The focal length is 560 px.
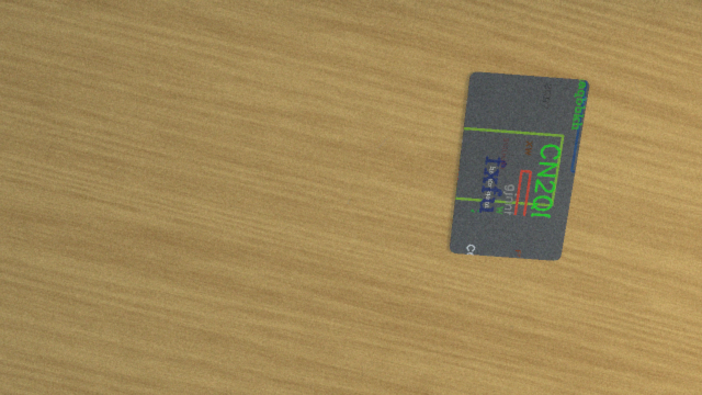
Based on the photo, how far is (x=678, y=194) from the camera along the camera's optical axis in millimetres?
265

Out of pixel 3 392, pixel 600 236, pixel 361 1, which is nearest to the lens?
pixel 361 1

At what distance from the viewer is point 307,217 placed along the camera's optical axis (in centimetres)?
27.0

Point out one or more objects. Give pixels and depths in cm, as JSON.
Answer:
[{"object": "card", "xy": [517, 165], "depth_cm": 26.2}]

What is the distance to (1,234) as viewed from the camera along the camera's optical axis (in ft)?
0.900

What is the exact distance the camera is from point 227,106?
259 mm

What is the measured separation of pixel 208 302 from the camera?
28.1cm

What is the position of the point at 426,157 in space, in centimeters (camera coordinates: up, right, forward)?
(1.9, 3.5, 26.3)

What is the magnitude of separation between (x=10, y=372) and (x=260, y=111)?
0.622ft

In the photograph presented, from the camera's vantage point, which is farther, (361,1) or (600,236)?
(600,236)

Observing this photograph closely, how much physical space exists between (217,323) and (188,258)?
36mm

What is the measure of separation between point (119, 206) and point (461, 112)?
168mm

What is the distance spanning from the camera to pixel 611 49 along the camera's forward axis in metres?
0.251

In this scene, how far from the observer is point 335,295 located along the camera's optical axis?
0.916 feet

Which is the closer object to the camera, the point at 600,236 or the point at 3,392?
the point at 600,236

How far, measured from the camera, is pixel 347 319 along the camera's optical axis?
282 millimetres

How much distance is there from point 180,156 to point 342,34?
9.4 cm

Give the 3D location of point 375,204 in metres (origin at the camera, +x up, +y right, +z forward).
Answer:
(-0.003, 0.012, 0.268)
